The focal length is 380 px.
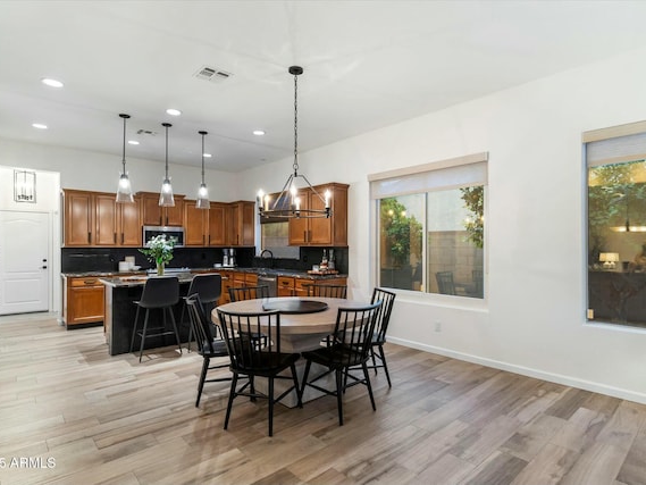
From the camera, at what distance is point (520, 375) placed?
3.76m

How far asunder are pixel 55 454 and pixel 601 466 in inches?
135

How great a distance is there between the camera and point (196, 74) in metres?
3.66

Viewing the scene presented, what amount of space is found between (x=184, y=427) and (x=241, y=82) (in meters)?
3.15

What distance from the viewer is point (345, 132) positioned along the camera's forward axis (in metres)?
5.47

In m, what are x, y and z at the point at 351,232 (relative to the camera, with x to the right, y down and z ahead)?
(0.43, -0.15, 5.69)

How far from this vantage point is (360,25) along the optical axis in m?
2.83

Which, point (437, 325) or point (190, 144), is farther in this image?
point (190, 144)

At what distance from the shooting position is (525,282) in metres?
3.77

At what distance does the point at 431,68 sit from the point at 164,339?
14.8ft

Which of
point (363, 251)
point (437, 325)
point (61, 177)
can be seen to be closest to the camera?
point (437, 325)

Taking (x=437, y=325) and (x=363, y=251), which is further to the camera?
(x=363, y=251)

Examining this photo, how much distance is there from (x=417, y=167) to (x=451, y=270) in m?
1.37

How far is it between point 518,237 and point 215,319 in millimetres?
3056

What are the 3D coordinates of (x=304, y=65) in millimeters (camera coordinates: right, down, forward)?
(-162, -1617, 3456)

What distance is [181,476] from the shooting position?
221 centimetres

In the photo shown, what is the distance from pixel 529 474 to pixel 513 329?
1902 millimetres

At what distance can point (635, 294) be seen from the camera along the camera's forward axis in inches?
128

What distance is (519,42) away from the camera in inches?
118

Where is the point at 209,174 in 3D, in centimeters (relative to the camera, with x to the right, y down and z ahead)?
(-245, -148, 829)

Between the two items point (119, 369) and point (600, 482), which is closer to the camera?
point (600, 482)

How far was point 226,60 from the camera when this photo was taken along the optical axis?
340cm

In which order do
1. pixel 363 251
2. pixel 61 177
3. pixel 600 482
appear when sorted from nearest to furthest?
pixel 600 482, pixel 363 251, pixel 61 177
